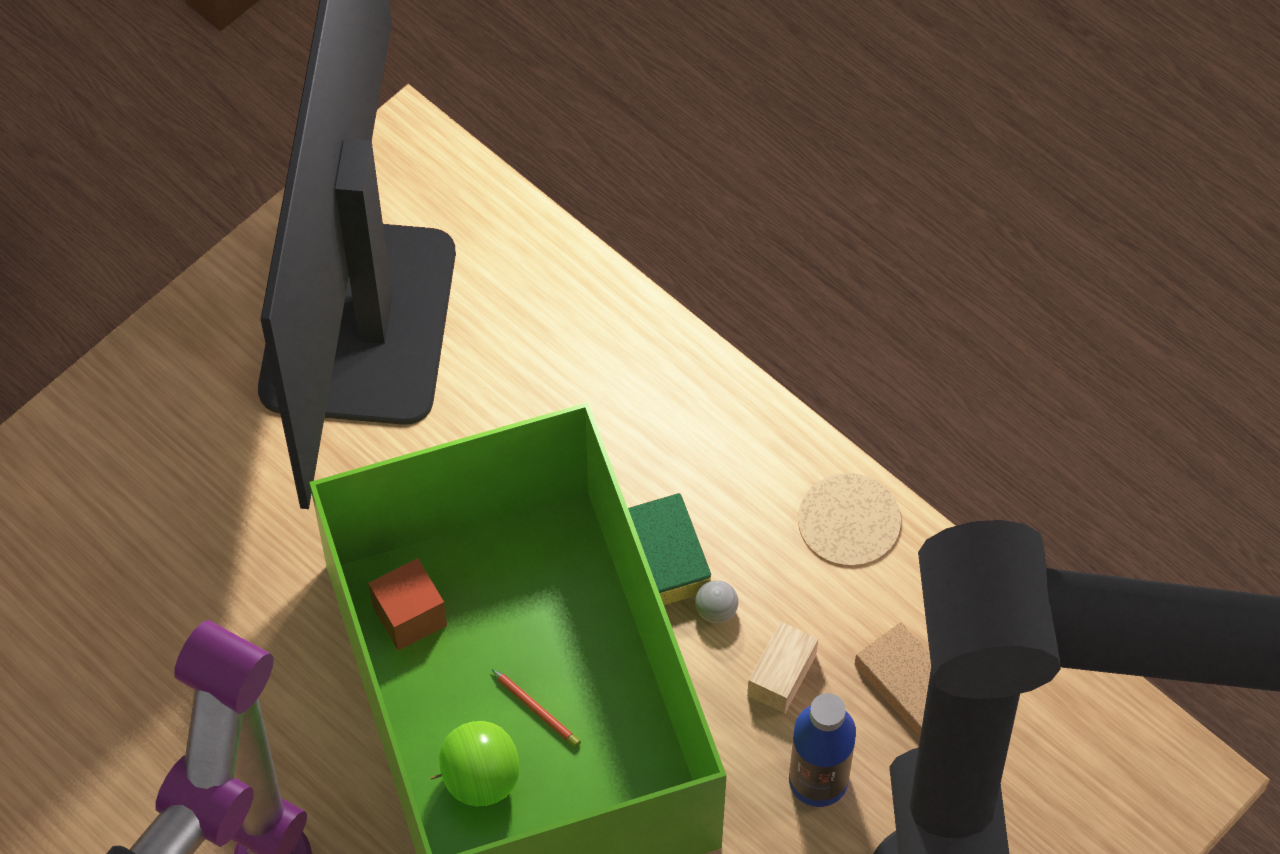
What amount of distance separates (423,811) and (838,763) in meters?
0.378

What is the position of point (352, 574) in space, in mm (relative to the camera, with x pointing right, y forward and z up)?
(-268, 2873, -138)

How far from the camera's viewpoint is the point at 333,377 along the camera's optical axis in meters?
2.966

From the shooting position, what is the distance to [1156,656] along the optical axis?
2217 mm

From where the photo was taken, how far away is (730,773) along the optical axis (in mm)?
2780

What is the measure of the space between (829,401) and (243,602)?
110.6 centimetres

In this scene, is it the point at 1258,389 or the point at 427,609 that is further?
the point at 1258,389

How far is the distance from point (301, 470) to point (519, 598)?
0.270m

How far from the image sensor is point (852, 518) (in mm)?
2900

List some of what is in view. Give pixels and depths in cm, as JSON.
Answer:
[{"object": "coaster", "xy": [849, 520], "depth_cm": 289.9}, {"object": "monitor", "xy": [352, 247], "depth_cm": 283.3}]

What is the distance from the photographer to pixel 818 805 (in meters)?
2.762

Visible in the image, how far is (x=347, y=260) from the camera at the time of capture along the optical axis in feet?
9.366

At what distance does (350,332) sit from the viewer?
2.990 metres

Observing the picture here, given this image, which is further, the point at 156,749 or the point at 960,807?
the point at 156,749

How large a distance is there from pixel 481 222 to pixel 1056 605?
3.420 feet

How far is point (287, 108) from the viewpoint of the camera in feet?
13.052

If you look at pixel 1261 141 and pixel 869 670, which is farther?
pixel 1261 141

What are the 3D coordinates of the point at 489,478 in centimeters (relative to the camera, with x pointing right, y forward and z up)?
(-13.8, 282.5, -4.7)
